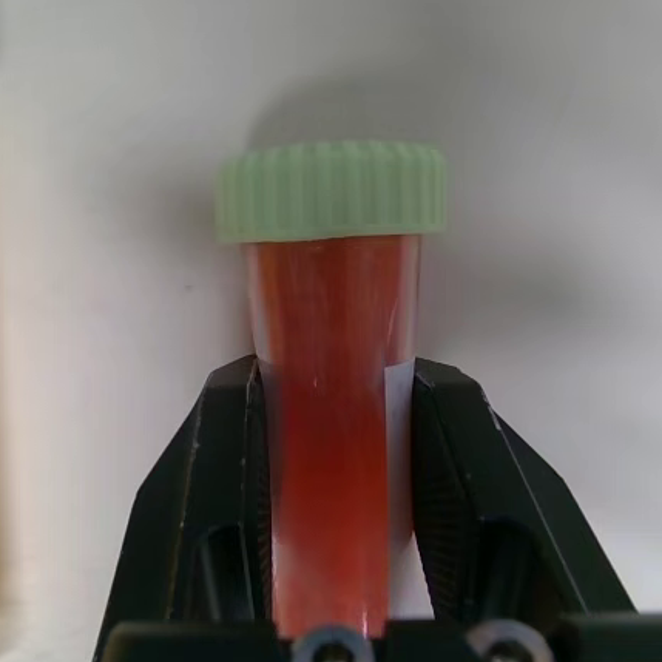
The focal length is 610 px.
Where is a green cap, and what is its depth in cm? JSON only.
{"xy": [341, 189], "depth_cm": 7.5}
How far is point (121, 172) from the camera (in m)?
0.101
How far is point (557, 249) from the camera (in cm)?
10.6
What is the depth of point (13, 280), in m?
0.104
